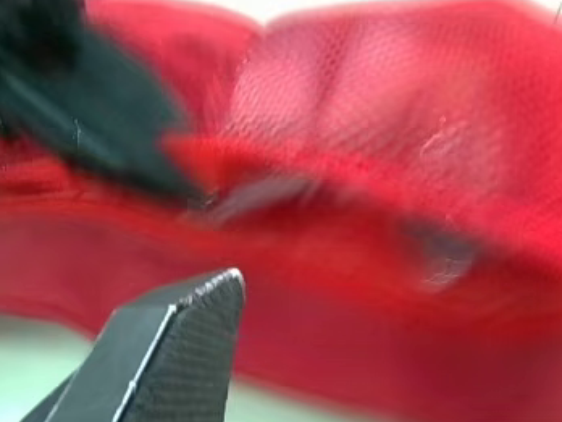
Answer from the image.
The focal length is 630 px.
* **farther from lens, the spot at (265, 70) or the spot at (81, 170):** The spot at (265, 70).
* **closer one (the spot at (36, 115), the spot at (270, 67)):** The spot at (36, 115).
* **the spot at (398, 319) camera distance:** 16.2 centimeters.
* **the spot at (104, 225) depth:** 18.5 centimeters.
